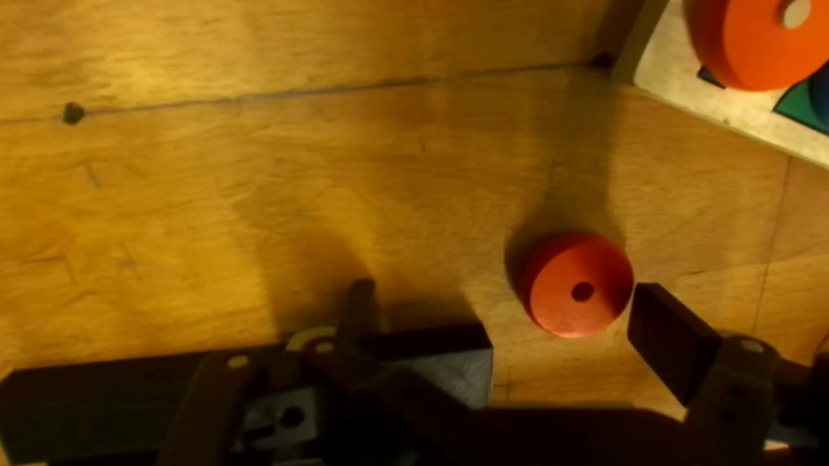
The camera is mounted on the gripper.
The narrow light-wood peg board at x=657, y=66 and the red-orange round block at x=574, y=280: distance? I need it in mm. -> 66 mm.
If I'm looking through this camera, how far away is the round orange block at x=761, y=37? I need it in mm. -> 117 mm.
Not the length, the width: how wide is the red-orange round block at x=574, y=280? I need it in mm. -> 37 mm.
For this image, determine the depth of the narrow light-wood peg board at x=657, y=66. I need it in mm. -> 128 mm.
